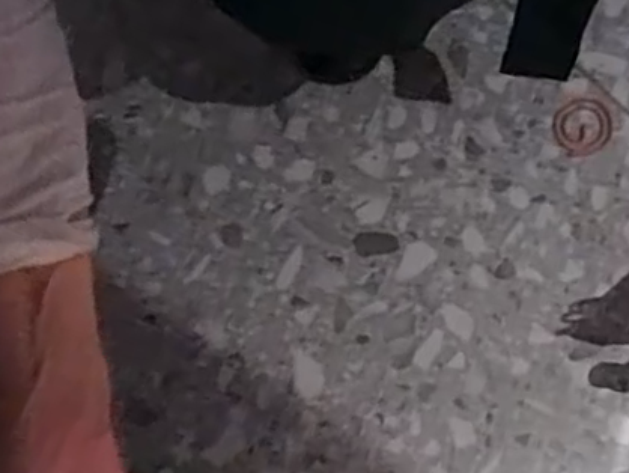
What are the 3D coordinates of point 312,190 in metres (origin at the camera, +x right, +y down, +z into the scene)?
(-0.001, -0.027, 0.532)

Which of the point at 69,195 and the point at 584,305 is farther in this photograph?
the point at 584,305

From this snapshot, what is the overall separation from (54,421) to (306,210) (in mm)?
226

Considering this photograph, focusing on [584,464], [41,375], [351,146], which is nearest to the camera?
[41,375]

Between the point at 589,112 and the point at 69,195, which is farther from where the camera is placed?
the point at 589,112

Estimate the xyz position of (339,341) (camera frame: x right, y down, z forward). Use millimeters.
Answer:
(15, 61, 511)

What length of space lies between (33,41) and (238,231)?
0.22 metres

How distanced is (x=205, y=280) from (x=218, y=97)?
114mm

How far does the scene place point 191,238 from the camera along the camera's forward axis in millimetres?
533

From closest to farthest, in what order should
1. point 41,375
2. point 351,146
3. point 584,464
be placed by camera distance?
point 41,375
point 584,464
point 351,146

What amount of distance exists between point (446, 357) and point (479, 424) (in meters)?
0.04

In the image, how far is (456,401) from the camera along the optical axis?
496mm

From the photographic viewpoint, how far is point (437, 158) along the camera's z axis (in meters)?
0.53

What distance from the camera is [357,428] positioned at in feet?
1.64

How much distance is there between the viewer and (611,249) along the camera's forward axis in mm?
503

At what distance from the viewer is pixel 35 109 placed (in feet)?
1.08

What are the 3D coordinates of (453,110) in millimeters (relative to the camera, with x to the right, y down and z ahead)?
(84, -76, 531)

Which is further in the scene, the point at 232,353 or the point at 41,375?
the point at 232,353

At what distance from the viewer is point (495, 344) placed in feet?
1.64

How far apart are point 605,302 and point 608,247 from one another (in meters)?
0.03

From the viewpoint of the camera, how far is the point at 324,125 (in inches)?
21.24

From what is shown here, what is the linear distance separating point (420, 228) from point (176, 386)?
167mm

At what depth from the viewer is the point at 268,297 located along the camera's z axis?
1.708 ft
